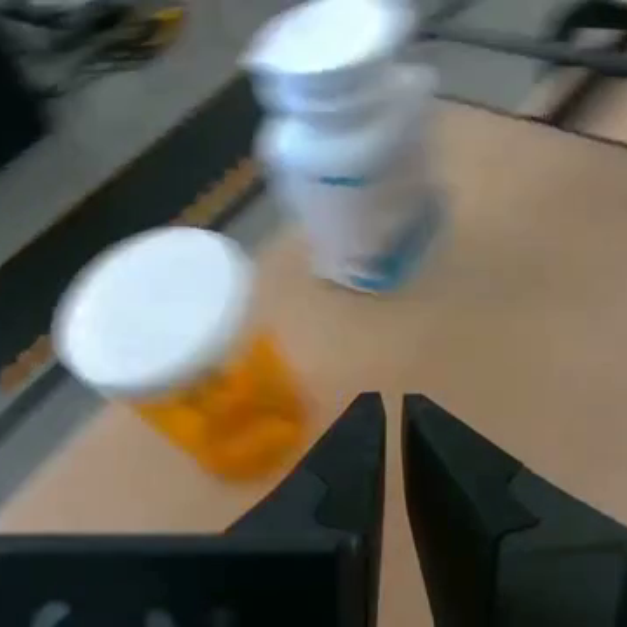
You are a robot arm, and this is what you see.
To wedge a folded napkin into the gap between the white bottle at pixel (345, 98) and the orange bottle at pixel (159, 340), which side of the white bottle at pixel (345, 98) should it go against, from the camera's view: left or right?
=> Left
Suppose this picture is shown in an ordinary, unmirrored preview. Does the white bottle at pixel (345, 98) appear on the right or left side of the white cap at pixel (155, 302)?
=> Right
